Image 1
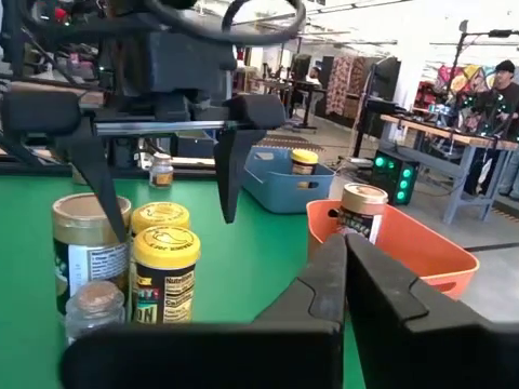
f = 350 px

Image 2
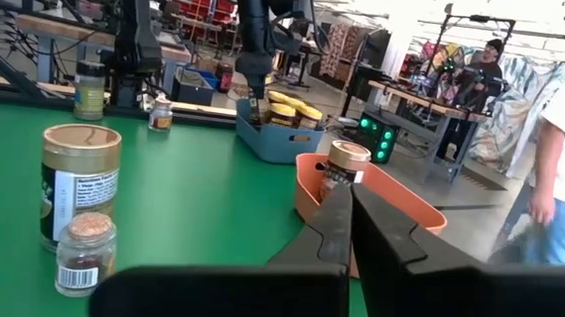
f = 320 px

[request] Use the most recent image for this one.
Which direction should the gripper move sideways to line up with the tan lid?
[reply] left
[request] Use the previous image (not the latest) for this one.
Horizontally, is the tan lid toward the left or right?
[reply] left
